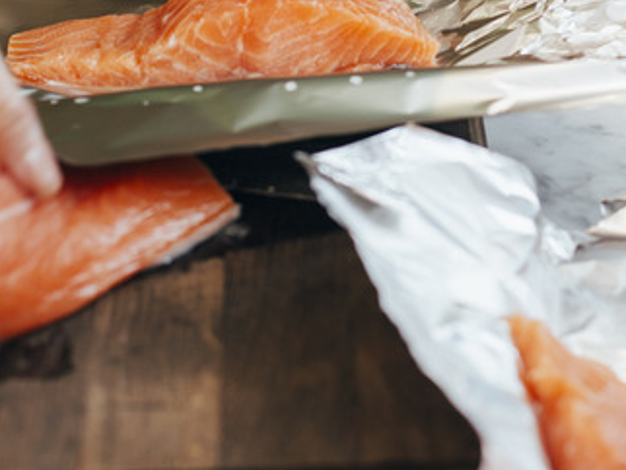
- For this image, determine the depth of the raw salmon fillet located at (232, 33). In centimeters, please.
- around 68.0 cm
